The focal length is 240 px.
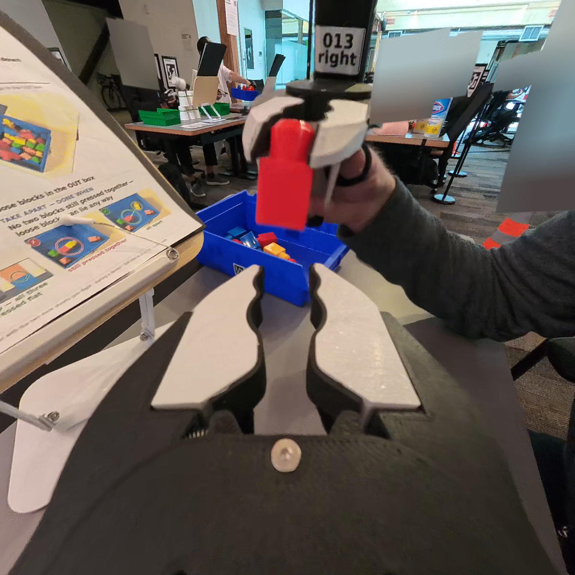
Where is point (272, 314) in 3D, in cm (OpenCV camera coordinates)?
(-2.7, 4.8, 43.0)

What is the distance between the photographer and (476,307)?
1.191ft

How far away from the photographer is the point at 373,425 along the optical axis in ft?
0.203

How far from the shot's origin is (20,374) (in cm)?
17.4

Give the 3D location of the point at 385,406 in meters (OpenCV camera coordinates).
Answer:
(0.025, 0.031, 0.062)

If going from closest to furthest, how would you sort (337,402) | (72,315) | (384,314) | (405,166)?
(337,402) → (384,314) → (72,315) → (405,166)

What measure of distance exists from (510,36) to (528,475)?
736.5cm

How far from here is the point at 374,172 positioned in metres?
0.235

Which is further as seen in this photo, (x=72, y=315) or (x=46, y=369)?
(x=46, y=369)

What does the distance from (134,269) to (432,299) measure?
0.393m

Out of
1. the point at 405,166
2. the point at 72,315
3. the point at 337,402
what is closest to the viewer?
the point at 337,402

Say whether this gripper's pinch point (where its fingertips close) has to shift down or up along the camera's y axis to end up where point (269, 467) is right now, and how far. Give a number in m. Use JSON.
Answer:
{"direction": "down", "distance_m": 0.046}

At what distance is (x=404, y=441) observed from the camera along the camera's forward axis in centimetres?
5.5

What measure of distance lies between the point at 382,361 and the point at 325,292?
0.039 meters

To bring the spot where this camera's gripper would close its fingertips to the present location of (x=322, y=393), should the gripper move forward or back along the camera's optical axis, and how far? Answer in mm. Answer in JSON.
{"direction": "back", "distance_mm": 72}

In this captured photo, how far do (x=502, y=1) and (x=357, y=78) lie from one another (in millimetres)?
7670

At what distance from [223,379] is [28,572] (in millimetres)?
42

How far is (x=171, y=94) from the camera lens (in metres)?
2.480

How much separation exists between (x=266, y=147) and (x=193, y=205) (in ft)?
8.699

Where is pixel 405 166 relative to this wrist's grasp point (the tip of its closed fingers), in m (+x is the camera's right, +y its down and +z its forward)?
(0.917, -0.932, 1.738)

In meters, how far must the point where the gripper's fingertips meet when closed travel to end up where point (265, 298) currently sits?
0.323

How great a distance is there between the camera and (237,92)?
2869mm

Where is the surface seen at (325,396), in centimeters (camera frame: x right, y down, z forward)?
(1.1, 3.1, 7.0)

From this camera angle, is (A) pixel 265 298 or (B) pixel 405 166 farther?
(B) pixel 405 166

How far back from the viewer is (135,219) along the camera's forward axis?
0.846 feet

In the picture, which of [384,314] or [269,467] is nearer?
[269,467]

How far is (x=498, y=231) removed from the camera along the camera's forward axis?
1203 millimetres
